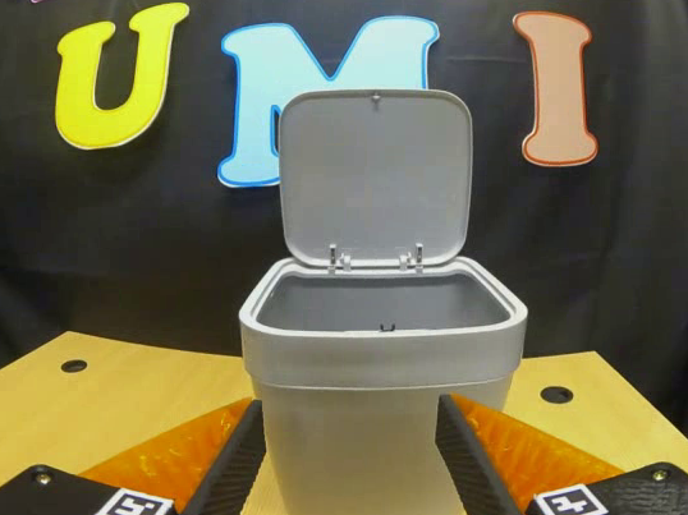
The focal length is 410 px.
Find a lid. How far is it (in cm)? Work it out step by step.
Pixel: (375, 151)
Edges: (280, 178), (469, 178)
Apparent size = 469 - 280 = 189 px
Real size ≈ 18.8 cm
Distance from the camera = focal length × real size / apparent size = 410 × 18.8 / 189 = 40.8 cm
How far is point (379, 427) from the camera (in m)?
0.260
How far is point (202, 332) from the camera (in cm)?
69.7
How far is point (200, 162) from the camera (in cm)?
62.2
